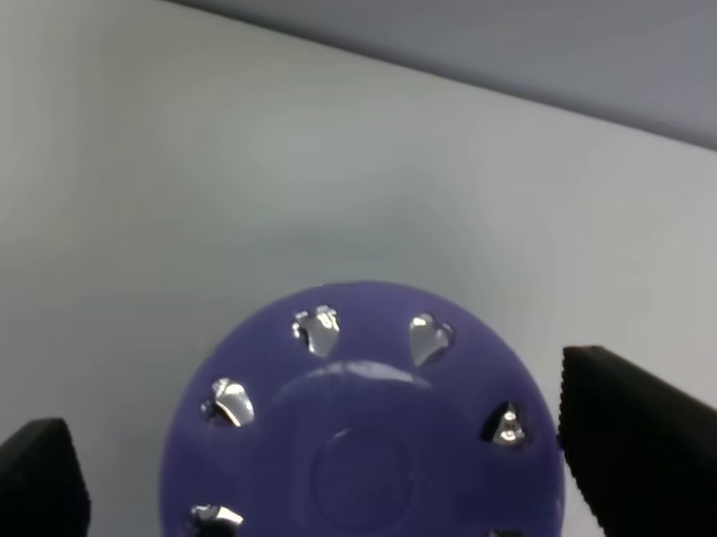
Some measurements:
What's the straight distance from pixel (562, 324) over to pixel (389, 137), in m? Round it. approximately 0.08 metres
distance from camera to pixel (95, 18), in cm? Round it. approximately 22 centimetres
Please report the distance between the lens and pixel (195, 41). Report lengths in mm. approximately 215 millimetres
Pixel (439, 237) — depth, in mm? approximately 201 millimetres
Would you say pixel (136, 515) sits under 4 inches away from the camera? no
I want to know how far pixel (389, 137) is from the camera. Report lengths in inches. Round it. approximately 8 inches
